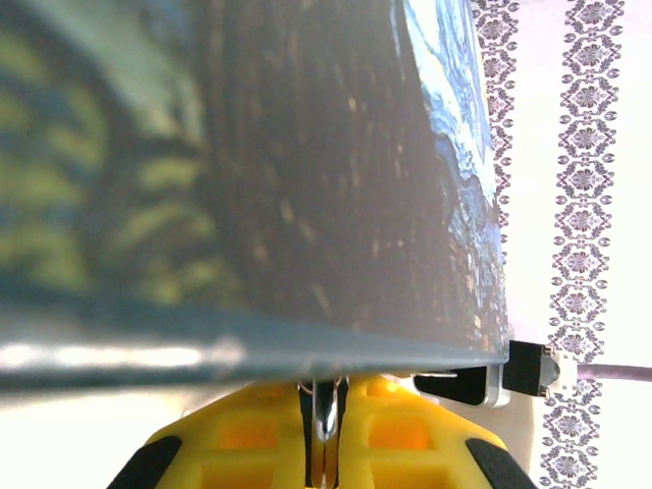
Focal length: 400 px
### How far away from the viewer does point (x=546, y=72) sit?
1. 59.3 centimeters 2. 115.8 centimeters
1

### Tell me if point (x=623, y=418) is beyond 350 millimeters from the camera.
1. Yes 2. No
1

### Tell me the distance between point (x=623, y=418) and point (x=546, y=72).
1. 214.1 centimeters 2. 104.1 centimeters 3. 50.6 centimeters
3

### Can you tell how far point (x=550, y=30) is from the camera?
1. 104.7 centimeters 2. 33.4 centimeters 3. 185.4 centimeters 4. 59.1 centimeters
4

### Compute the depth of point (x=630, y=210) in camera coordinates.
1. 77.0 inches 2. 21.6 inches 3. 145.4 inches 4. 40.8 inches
2

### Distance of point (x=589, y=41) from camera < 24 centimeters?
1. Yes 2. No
2

